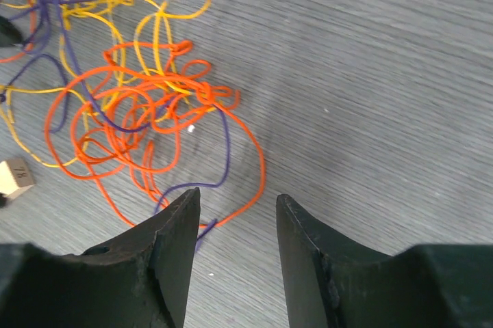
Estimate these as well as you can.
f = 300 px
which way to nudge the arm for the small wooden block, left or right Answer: Left.
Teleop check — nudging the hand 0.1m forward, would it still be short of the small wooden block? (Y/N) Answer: N.
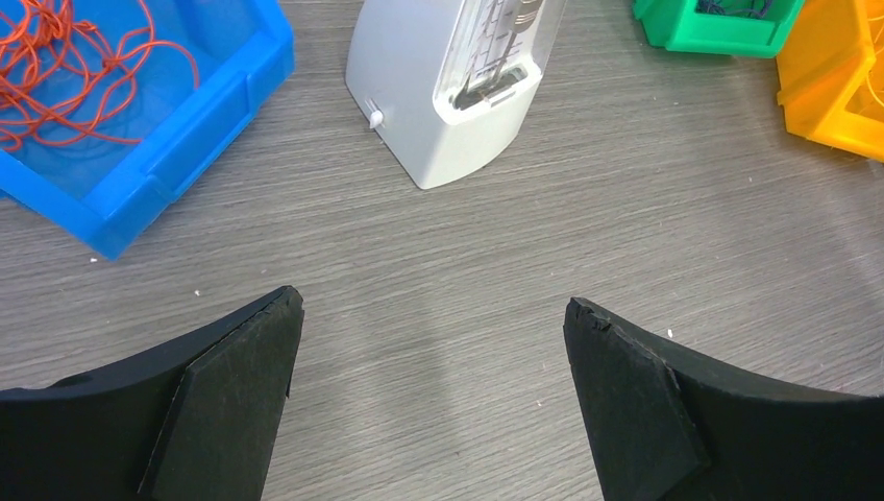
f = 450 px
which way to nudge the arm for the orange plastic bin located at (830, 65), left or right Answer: Right.
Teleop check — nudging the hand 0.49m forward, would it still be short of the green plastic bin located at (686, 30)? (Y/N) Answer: N.
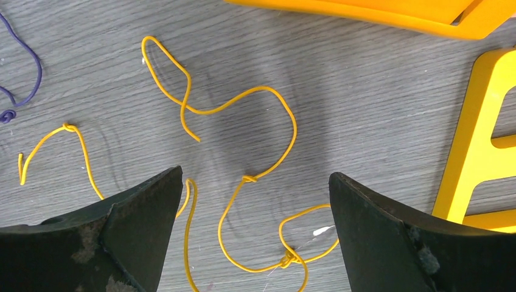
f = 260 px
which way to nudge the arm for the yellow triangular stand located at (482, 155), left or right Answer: Right.
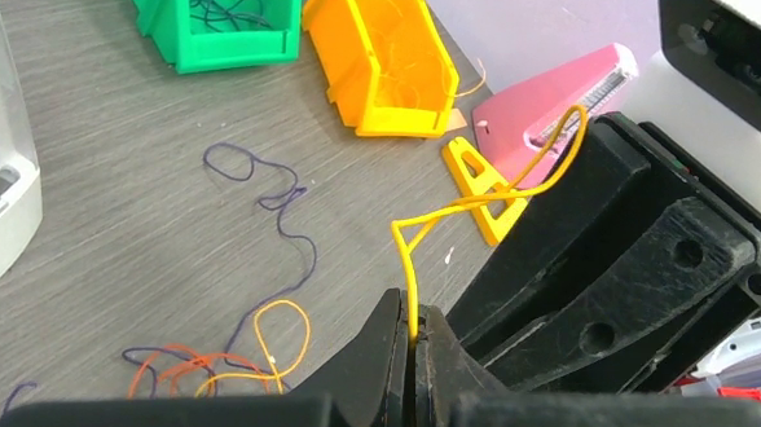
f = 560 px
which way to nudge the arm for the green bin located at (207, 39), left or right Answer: Left.
